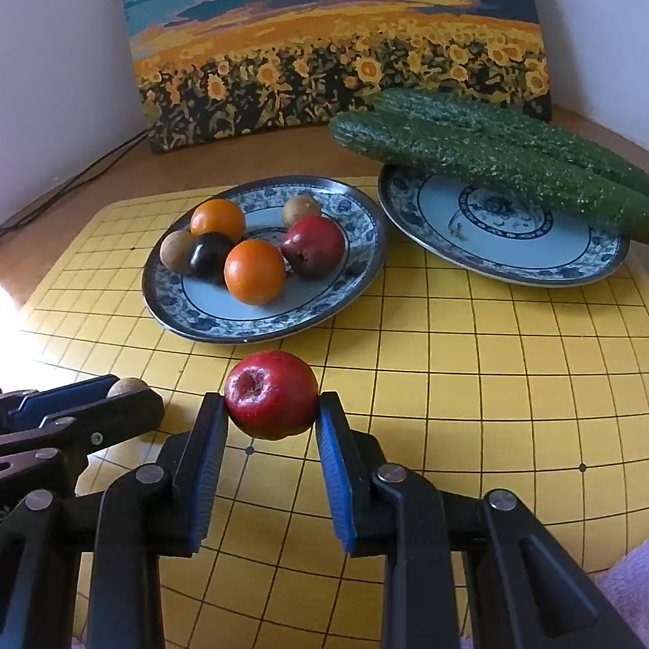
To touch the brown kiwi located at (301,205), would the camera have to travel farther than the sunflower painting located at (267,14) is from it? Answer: no
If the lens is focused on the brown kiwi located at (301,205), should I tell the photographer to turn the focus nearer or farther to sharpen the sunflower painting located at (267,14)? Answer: farther
